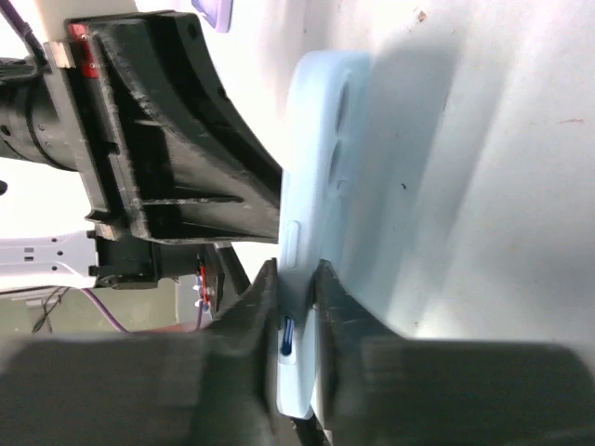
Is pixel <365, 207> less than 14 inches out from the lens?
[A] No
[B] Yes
B
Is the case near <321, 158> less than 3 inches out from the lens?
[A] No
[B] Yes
A
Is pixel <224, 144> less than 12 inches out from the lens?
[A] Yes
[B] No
A
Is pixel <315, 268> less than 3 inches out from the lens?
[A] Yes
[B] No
B
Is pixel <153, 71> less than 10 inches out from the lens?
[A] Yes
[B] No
A
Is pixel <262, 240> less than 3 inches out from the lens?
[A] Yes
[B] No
B
